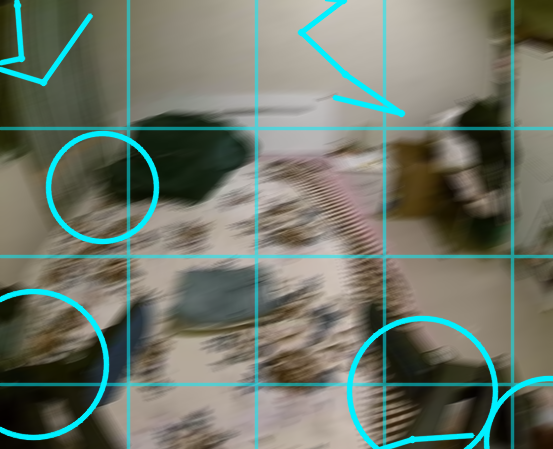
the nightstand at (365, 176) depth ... 6.3 ft
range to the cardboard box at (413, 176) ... 6.2 ft
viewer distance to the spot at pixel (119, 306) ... 2.7 ft
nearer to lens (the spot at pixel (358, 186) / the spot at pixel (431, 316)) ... the spot at pixel (431, 316)
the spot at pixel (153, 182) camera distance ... 4.5 ft
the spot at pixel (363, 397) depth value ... 2.0 ft
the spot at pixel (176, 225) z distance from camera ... 4.1 ft
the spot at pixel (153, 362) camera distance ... 2.2 ft
